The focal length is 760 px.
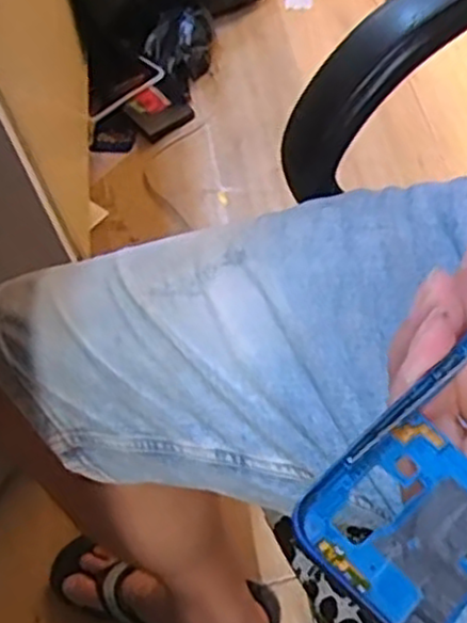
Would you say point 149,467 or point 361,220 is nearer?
point 361,220

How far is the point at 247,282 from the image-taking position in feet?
1.495

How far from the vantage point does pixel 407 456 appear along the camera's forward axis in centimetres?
18.3

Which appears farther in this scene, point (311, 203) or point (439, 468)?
point (311, 203)

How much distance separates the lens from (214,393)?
45.7 centimetres

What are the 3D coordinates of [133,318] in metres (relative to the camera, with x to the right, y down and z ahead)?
(-0.058, 0.004, 0.477)

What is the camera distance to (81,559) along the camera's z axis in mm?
949

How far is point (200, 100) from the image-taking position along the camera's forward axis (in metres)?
1.411

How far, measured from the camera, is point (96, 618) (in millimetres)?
923

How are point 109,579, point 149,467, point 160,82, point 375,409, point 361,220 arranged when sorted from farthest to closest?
1. point 160,82
2. point 109,579
3. point 149,467
4. point 361,220
5. point 375,409

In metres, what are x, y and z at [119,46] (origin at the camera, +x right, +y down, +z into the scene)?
(-0.194, -0.470, 1.399)

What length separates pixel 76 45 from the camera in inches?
50.39

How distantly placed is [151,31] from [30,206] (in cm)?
58.2

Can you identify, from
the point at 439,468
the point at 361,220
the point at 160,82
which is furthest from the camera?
the point at 160,82

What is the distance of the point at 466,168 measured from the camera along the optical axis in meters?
1.294

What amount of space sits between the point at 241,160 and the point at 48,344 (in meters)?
0.866

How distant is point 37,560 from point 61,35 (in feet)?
2.553

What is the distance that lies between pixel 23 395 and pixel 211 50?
108.1cm

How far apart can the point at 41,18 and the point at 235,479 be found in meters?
0.929

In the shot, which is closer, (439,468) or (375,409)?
(439,468)

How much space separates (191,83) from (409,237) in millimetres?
1065

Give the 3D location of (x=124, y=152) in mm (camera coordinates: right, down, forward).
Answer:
(-178, -270, 1338)

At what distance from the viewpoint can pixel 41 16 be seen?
46.49 inches
